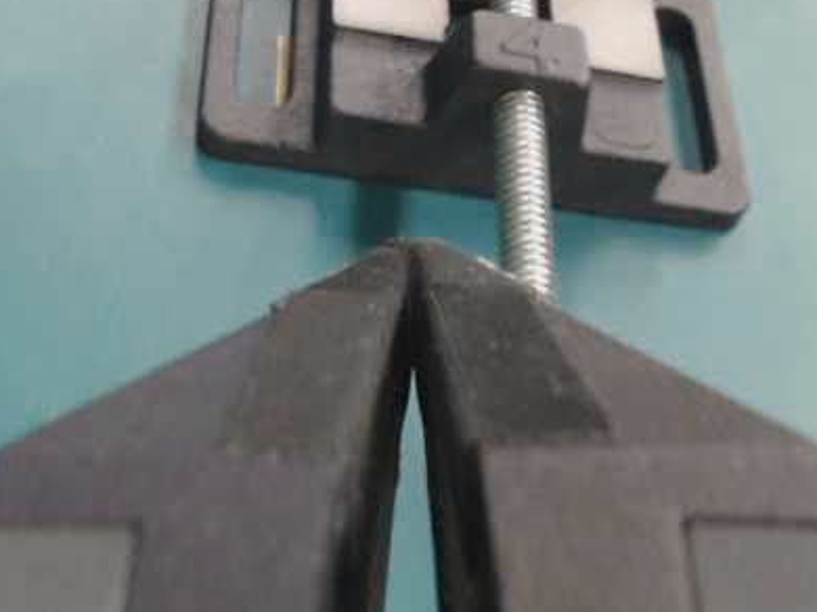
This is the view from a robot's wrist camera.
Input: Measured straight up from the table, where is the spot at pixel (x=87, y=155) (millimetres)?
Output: 0 millimeters
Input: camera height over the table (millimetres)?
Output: 289 millimeters
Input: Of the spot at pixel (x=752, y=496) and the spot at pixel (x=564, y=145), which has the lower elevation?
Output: the spot at pixel (x=564, y=145)
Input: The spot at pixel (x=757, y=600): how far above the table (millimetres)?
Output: 236 millimeters
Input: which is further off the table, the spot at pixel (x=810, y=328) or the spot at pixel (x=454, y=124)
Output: the spot at pixel (x=454, y=124)
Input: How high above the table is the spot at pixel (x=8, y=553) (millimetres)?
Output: 226 millimeters
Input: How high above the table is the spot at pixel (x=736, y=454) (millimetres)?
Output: 232 millimeters
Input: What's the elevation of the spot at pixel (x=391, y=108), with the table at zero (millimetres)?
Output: 27 millimeters
